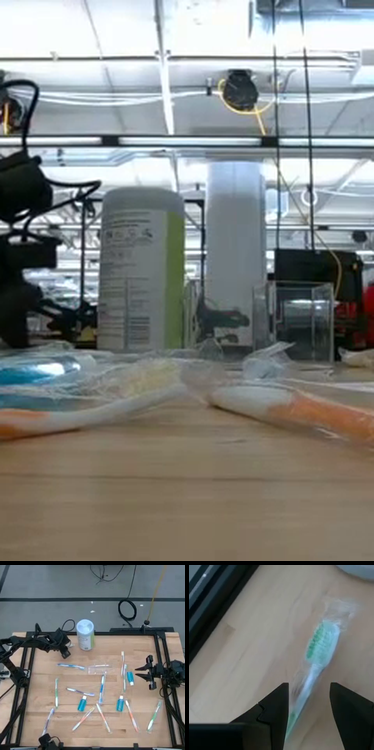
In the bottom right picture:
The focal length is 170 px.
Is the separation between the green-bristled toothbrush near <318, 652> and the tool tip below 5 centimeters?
yes
